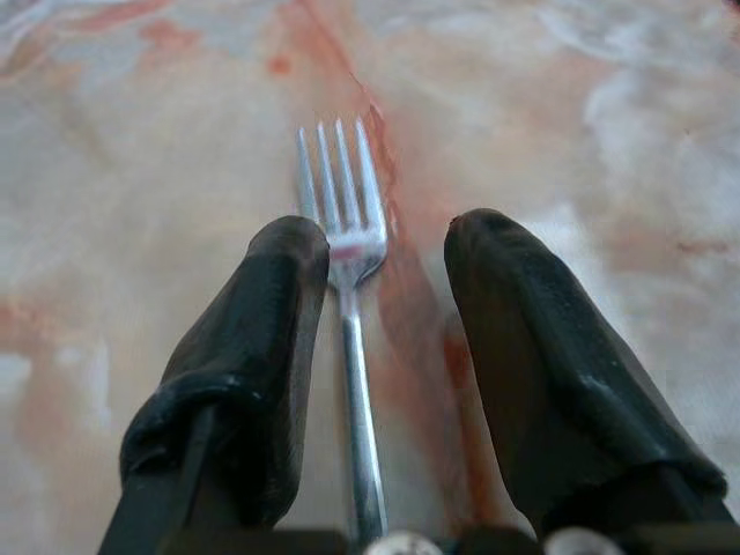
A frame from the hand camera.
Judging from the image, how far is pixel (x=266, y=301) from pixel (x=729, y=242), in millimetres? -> It comes to 122 mm.
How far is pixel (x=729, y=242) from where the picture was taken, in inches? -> The camera is 4.7 in from pixel (x=729, y=242).
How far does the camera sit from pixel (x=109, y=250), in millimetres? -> That's 149 mm.
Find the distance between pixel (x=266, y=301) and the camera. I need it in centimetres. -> It's about 6.8 cm away.
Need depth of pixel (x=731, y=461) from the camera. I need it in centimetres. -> I'd estimate 9.1 cm.
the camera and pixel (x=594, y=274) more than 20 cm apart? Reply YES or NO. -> NO
